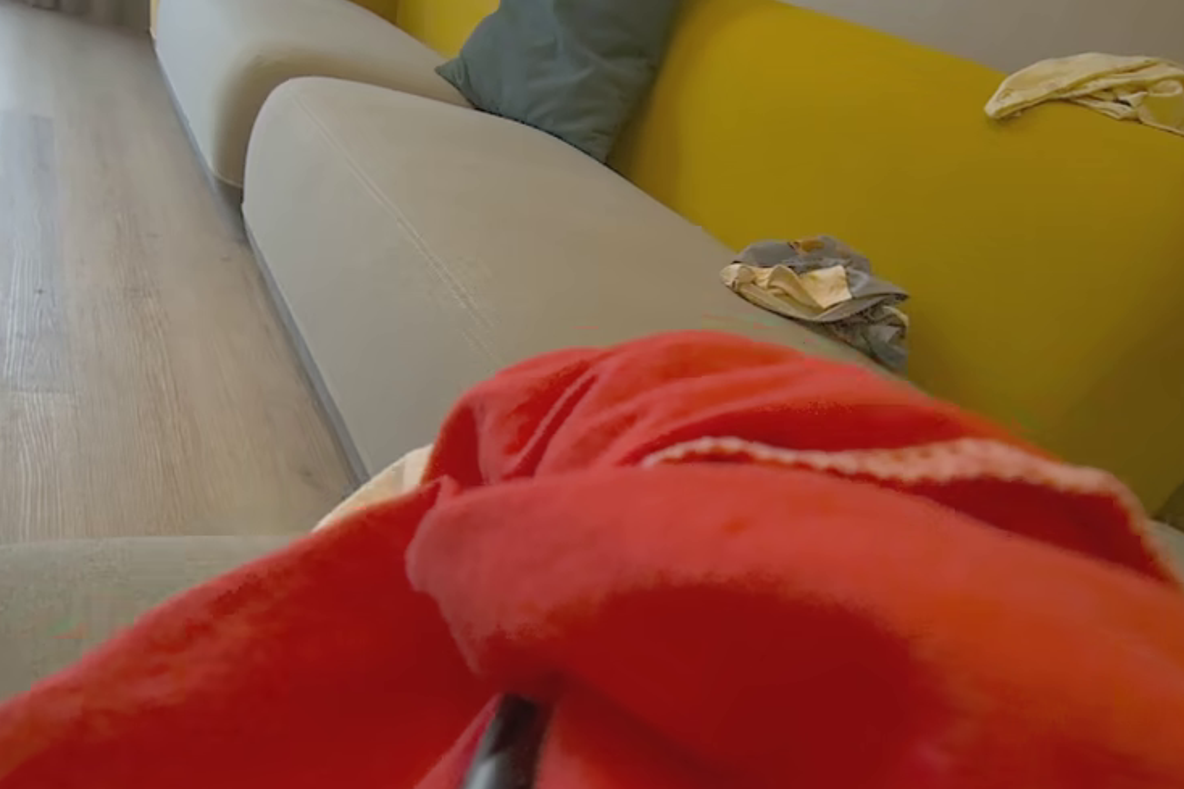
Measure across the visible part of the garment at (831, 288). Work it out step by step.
True size ≈ 17.8 cm
Endpoints: (746, 249), (907, 324)
Size in the image = √((907 - 746)² + (324 - 249)²) = 178 px
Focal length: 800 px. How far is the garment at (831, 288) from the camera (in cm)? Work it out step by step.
Distance = focal length · true size / size in the image = 800 · 17.8 / 178 = 80.0 cm
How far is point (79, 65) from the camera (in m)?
2.02
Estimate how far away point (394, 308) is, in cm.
76.2
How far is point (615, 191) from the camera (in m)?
1.06
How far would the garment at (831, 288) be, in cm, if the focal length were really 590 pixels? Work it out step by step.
Distance = focal length · true size / size in the image = 590 · 17.8 / 178 = 59.0 cm
